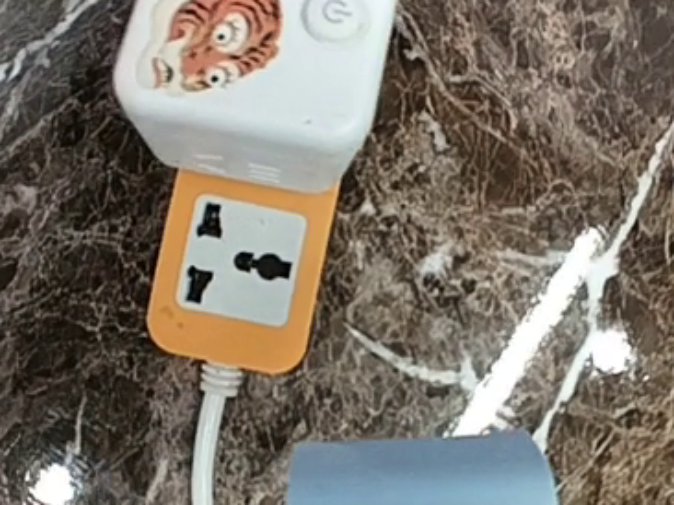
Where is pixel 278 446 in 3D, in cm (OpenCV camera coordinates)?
(-2.1, 6.7, 21.4)

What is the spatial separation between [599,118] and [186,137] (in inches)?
6.74

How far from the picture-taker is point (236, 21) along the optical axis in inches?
4.97

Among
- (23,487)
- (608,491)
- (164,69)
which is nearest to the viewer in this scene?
(164,69)

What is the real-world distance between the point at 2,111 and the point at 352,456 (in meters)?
0.186

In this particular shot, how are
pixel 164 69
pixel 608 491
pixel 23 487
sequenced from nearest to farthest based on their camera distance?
1. pixel 164 69
2. pixel 23 487
3. pixel 608 491

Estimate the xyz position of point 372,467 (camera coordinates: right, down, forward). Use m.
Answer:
(0.005, 0.033, 0.095)

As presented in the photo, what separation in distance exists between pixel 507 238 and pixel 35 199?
17.1cm

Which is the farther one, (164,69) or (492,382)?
(492,382)

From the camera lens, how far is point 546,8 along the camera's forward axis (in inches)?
9.22

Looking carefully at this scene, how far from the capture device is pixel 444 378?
0.222 metres

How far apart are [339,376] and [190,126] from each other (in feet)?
0.384

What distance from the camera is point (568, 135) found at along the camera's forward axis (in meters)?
0.232

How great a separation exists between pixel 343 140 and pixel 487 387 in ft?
0.428

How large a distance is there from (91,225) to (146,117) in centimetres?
9.6

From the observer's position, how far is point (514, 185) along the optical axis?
0.229m

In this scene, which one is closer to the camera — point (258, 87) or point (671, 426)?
point (258, 87)

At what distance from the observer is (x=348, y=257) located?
8.66 inches

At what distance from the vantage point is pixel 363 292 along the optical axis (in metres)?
0.220

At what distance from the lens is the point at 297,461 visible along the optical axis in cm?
9.8

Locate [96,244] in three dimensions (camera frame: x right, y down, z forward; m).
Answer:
(-0.084, -0.003, 0.209)

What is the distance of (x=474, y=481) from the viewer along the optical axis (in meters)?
0.090

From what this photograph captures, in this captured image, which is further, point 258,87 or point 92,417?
point 92,417
